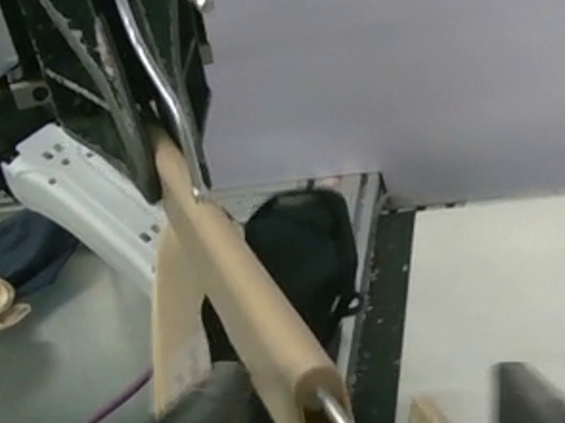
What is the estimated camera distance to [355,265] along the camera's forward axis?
710 millimetres

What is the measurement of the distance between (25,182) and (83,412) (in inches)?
8.78

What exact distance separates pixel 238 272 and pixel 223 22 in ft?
2.123

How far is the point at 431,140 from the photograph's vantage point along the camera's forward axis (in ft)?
2.770

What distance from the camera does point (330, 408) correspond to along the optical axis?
0.148m

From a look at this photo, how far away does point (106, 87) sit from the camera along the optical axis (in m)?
0.281

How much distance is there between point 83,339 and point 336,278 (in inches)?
10.90

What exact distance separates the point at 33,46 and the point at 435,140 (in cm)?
57.3

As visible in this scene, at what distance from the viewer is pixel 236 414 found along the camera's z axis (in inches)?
4.98

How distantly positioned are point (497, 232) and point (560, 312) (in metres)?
0.119

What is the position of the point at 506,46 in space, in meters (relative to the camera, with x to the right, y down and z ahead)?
(0.208, -0.151, 0.758)

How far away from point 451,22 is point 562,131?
0.527 ft

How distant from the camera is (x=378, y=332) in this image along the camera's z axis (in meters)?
0.711

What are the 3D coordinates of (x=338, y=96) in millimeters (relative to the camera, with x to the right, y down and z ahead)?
(58, -112, 831)

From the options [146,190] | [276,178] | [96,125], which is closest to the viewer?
[146,190]

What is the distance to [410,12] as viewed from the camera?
2.488ft

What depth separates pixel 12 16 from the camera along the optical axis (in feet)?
1.077

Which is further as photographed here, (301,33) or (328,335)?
(301,33)

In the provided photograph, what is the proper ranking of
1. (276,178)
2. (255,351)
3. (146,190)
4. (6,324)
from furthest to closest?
(276,178) > (6,324) > (146,190) > (255,351)

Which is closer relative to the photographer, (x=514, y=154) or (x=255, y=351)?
(x=255, y=351)

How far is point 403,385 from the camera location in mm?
657

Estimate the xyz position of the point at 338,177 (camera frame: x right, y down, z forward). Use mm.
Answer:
(62, -36, 893)

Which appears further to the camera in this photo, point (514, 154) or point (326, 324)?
point (514, 154)
